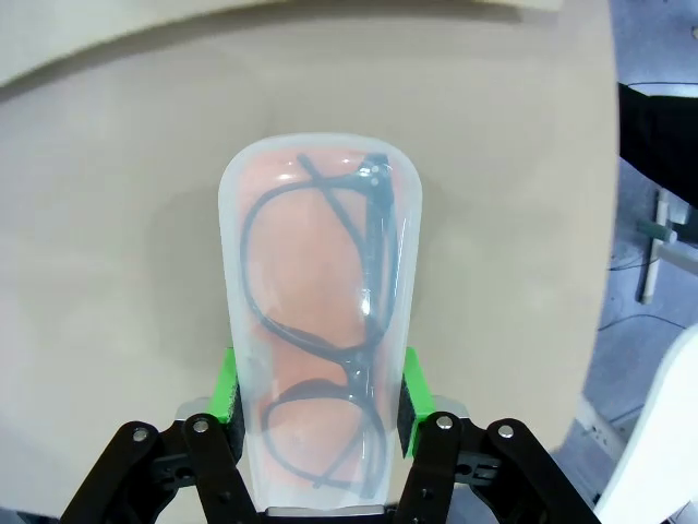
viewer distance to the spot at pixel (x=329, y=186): 0.12 m
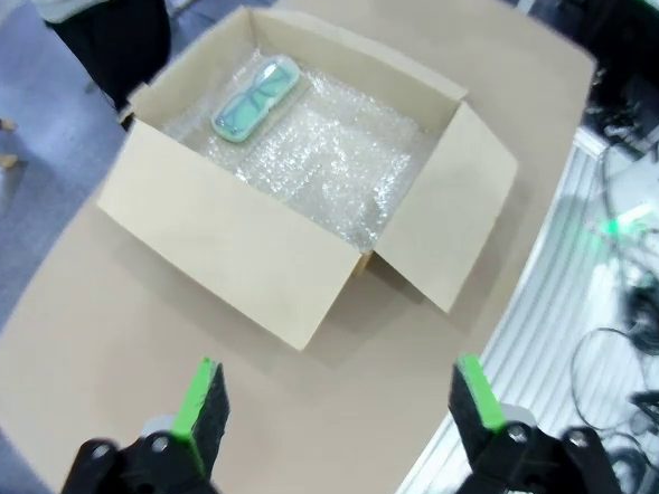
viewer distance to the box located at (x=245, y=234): 0.45 m
